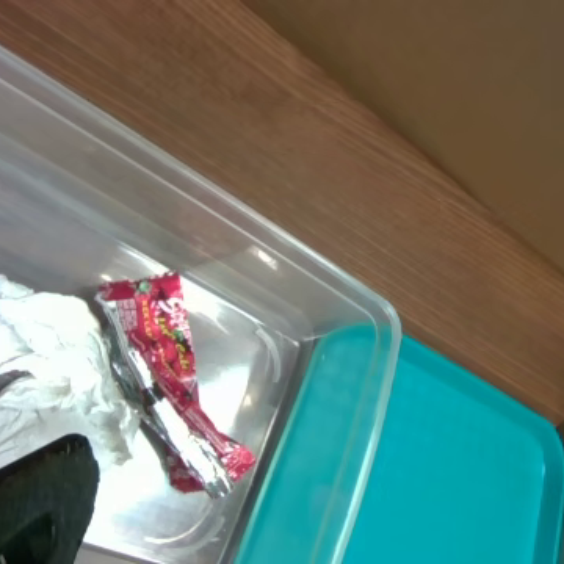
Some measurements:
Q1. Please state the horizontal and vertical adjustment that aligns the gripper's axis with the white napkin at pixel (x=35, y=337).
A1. Left: 16.2 cm / down: 7.2 cm.

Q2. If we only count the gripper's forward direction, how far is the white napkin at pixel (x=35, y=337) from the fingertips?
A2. ~15.7 cm.

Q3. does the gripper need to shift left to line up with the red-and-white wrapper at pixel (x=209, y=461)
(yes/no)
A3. Yes.

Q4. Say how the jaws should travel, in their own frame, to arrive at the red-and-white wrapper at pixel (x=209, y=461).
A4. Left: 7.3 cm / down: 14.0 cm / forward: 13.8 cm.

